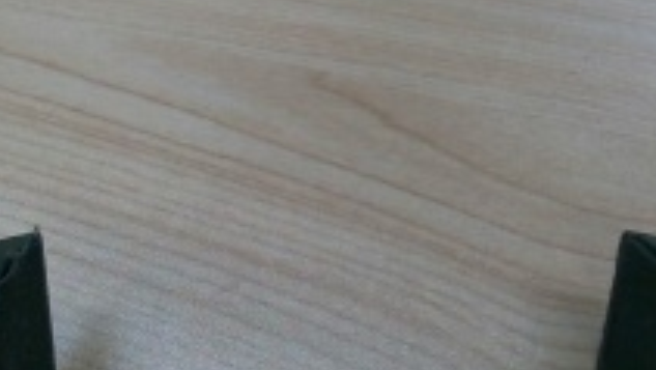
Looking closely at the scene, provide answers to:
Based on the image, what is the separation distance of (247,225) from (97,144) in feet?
0.105

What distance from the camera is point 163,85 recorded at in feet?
0.417

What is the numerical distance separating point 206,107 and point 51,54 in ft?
0.112

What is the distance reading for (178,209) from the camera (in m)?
0.114

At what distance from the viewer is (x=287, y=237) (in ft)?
0.370

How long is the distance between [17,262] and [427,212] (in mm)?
67

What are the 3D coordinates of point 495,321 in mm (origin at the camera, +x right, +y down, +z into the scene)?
(26, 22, 108)

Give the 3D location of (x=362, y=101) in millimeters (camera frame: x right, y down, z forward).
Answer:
(6, -15, 128)

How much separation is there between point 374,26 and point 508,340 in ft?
0.217

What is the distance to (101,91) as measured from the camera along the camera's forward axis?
0.412 feet

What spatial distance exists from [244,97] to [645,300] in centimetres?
7.5

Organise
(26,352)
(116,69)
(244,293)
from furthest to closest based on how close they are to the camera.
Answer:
(116,69), (244,293), (26,352)

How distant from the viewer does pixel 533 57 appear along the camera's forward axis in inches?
5.31

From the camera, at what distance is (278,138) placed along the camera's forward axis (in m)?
0.122

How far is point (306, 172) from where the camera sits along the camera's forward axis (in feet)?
0.391

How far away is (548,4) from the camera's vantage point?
142 millimetres

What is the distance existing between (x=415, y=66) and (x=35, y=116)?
72mm

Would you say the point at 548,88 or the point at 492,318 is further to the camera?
the point at 548,88

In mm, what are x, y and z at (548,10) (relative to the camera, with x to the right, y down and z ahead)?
(44, -35, 141)

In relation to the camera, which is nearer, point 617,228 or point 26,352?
point 26,352

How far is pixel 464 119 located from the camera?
0.127m

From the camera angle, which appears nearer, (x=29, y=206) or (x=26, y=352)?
(x=26, y=352)

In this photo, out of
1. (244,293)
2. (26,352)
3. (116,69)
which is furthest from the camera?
(116,69)
